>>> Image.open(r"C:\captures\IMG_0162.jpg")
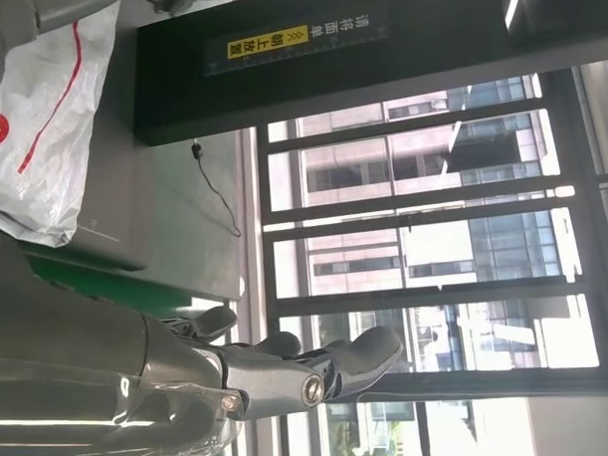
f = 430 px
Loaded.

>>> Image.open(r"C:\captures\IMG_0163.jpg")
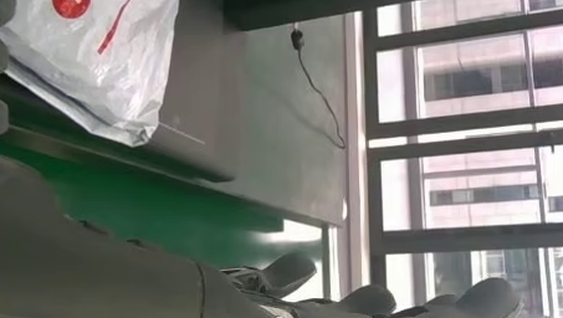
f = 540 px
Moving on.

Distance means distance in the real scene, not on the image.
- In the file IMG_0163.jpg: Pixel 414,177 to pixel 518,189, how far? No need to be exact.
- 60cm.
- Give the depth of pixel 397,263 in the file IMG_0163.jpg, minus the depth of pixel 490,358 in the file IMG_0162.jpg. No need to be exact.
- 41cm.
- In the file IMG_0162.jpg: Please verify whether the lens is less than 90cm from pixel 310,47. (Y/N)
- Y.
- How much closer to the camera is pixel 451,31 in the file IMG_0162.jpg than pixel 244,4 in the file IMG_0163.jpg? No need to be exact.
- 9cm.
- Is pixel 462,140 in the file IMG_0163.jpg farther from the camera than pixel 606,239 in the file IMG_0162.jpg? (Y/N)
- Y.
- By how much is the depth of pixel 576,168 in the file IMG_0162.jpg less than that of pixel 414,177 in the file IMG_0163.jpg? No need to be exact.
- 40cm.
